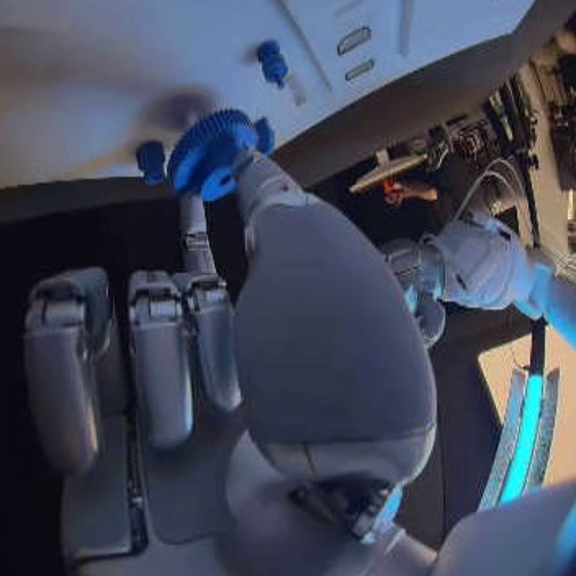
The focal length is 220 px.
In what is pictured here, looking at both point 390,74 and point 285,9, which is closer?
point 285,9

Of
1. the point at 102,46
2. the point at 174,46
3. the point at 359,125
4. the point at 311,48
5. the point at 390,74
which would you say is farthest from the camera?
the point at 359,125

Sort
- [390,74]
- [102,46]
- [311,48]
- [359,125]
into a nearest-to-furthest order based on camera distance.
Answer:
[102,46]
[311,48]
[390,74]
[359,125]

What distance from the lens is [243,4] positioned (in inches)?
2.27

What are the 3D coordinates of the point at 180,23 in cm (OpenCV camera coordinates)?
(-3.9, -8.4, 5.3)

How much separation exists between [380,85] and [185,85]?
0.613ft

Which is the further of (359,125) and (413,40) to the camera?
(359,125)

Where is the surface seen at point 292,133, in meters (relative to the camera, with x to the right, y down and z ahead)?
(0.008, -0.135, 0.218)

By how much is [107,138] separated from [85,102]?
0.035 meters

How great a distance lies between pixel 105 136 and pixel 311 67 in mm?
141

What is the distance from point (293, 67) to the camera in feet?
0.374

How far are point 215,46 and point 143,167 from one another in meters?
0.087

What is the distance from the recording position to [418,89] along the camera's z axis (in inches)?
8.04

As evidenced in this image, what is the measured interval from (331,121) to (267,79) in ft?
0.519

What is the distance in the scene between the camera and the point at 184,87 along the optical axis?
0.294 feet

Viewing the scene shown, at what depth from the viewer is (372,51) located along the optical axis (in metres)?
0.111

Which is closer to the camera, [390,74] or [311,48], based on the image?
[311,48]

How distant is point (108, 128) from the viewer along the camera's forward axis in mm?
83

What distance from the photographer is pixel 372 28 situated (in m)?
0.089

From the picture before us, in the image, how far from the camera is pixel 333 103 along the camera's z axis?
0.183 metres

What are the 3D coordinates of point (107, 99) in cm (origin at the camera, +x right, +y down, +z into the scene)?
(-8.6, -7.2, 6.5)

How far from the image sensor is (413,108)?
10.58 inches

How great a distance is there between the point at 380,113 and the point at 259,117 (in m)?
0.193
